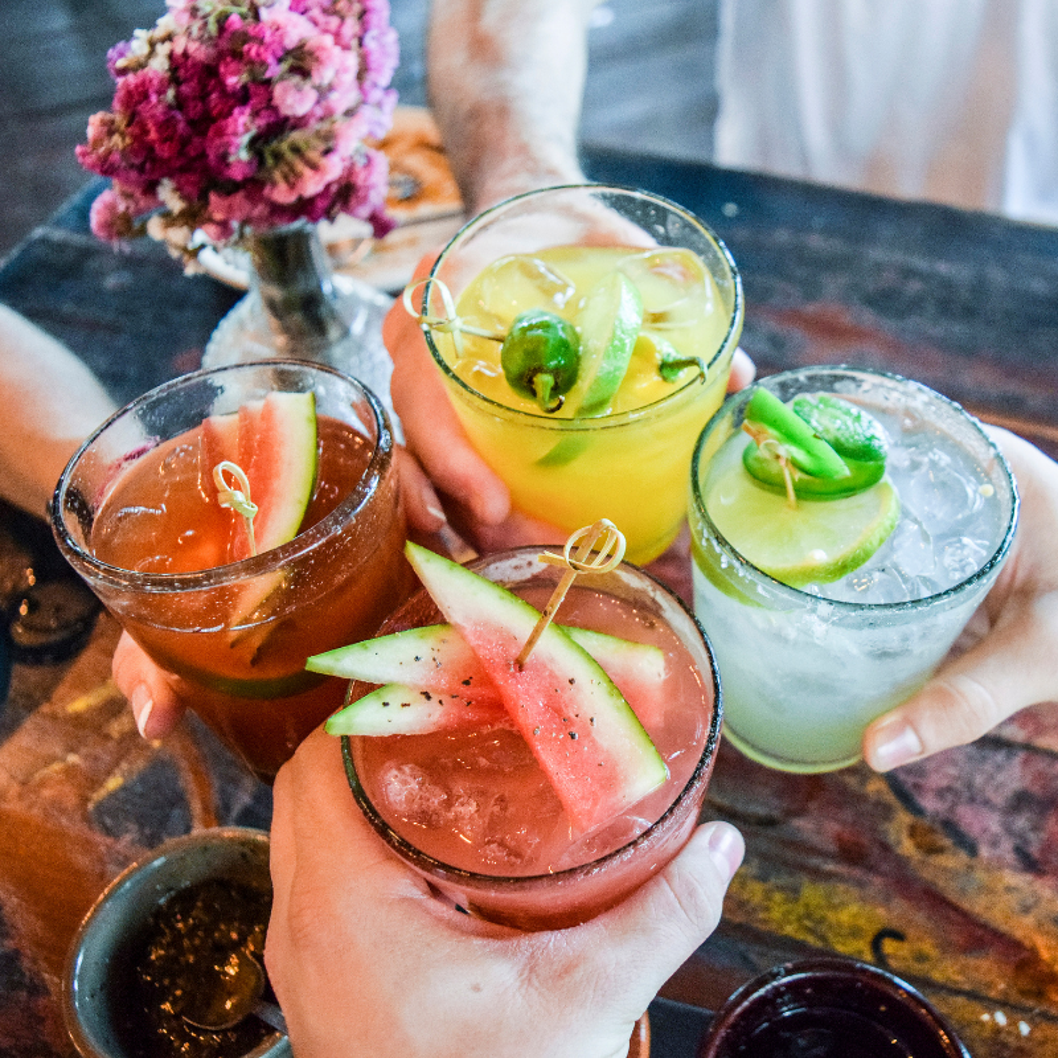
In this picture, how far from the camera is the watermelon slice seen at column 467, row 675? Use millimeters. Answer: 317 millimeters
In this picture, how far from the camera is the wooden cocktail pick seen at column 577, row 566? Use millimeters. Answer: 296 millimeters
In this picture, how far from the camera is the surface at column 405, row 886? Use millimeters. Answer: 317 millimeters
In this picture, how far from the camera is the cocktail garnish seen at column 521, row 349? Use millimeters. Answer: 366 millimeters
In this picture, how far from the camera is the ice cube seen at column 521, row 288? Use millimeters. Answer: 413 millimeters
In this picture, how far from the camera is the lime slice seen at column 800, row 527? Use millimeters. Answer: 356 millimeters
